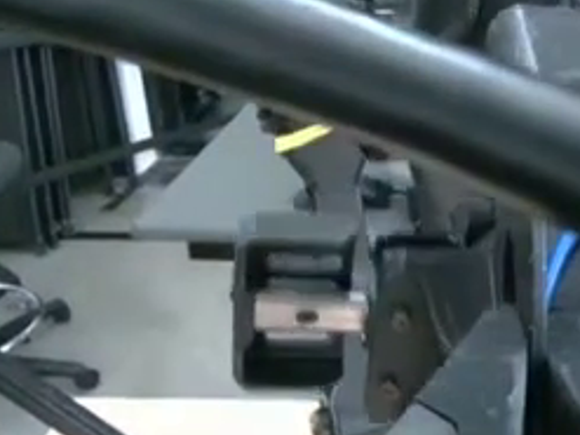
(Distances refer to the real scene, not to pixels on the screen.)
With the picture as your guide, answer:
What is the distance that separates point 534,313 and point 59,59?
2.940 m

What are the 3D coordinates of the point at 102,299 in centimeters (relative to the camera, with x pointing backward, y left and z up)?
(-263.9, 58.1, -26.5)

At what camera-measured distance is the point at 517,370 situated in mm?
80

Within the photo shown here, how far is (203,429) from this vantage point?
0.851 metres

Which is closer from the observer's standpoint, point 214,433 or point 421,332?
point 421,332

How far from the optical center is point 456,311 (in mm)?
195

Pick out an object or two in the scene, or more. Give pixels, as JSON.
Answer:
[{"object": "thick black cable", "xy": [400, 67]}]

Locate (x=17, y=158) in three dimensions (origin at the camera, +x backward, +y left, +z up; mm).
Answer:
(-2102, 664, 149)

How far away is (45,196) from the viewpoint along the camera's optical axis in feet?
9.562

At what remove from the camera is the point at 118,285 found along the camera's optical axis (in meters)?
2.710

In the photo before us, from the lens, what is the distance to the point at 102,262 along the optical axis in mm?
2879

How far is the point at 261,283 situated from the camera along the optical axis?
0.225m

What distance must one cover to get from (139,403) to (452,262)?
29.90 inches

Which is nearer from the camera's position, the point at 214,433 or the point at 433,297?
the point at 433,297

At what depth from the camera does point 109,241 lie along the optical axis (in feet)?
9.950

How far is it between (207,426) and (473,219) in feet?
2.257

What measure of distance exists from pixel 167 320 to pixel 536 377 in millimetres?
2443
